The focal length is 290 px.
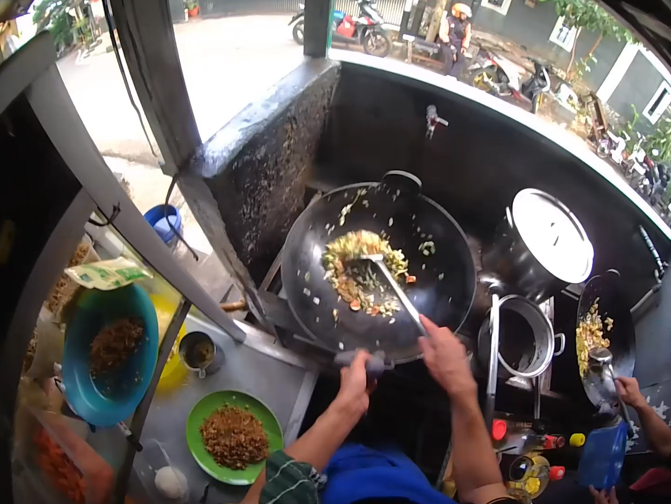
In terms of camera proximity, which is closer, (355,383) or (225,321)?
(355,383)

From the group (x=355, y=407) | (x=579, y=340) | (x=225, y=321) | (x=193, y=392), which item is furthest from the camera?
(x=579, y=340)

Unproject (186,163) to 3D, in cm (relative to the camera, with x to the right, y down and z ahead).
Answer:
(-27.0, -16.4, 45.2)

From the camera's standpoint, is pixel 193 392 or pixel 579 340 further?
pixel 579 340

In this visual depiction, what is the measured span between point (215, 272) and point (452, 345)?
58.91 inches

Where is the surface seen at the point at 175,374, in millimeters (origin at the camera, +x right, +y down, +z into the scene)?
(-388, 285, 562)

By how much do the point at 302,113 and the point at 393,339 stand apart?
0.597m

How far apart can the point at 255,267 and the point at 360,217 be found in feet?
1.061

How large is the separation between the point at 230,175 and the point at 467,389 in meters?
0.551

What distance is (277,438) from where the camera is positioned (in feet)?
1.737

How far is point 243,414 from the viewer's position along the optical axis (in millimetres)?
550

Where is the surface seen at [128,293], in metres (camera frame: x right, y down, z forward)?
(-0.310, 0.055, 0.342)

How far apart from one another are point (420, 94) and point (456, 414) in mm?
798

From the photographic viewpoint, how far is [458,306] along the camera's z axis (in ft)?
2.071

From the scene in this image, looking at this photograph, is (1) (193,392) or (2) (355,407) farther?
(1) (193,392)

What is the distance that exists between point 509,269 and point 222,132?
0.838 m

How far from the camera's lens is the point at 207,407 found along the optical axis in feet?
1.807

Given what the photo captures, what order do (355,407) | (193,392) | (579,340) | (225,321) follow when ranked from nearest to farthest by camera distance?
(355,407), (225,321), (193,392), (579,340)

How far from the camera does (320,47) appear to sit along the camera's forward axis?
0.675 meters

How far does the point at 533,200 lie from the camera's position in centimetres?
69.3

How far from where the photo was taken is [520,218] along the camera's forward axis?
65.7cm

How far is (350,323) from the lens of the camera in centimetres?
67.1

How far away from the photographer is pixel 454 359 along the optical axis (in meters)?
0.420
